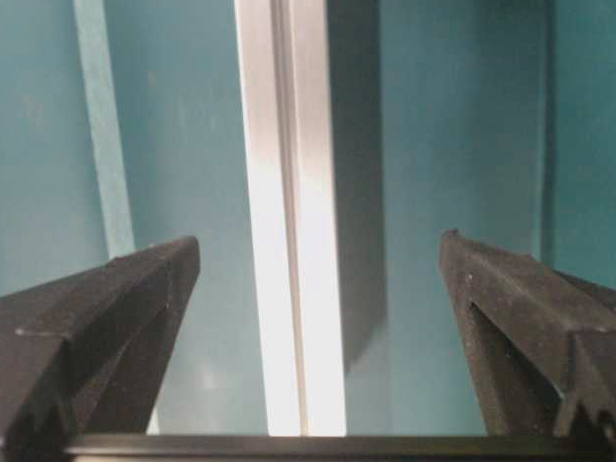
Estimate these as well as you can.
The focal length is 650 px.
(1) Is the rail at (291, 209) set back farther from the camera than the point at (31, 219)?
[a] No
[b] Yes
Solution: [a] No
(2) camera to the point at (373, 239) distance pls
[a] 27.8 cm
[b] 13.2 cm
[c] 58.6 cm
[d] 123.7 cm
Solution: [a] 27.8 cm
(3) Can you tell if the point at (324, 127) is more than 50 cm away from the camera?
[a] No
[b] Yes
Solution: [a] No
